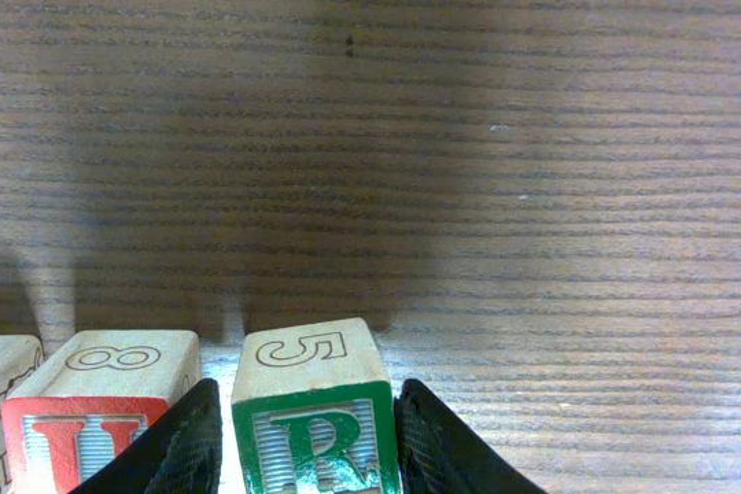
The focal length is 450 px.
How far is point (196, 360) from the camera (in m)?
0.106
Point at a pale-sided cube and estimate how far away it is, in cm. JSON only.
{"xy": [312, 397], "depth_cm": 8.3}
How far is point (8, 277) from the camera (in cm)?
10.5
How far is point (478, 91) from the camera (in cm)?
10.0
